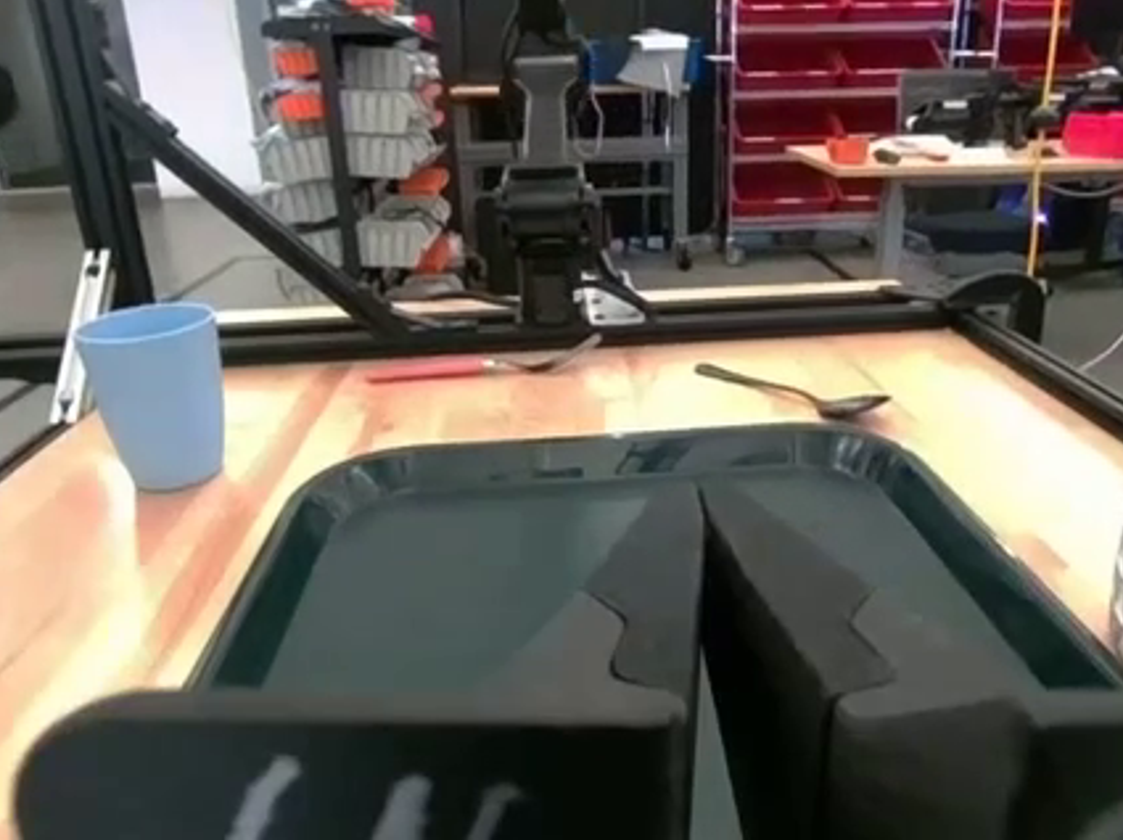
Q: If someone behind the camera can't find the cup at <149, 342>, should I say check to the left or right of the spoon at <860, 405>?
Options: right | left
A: left
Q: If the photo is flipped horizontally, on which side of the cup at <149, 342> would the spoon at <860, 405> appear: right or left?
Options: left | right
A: left
